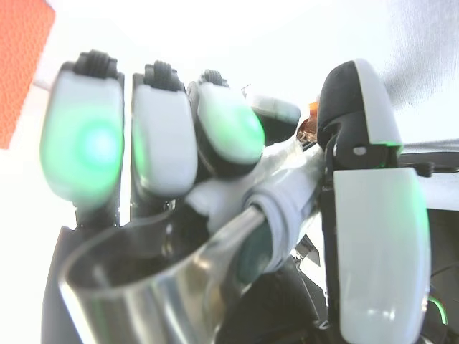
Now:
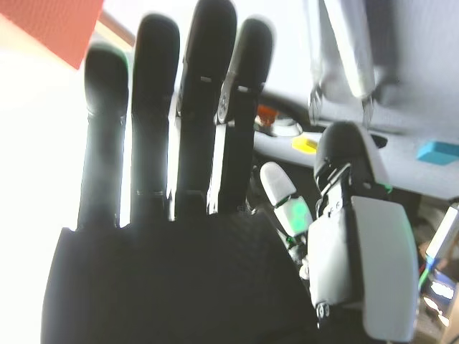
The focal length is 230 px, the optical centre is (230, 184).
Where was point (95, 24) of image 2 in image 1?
[23, 89]
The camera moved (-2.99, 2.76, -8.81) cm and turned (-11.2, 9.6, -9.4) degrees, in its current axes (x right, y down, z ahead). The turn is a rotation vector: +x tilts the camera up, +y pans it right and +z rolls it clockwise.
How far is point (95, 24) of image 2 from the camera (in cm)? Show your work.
Same point in image 1: (23, 89)
Lens distortion: too large to triangulate
Depth ≈ 19.6 cm
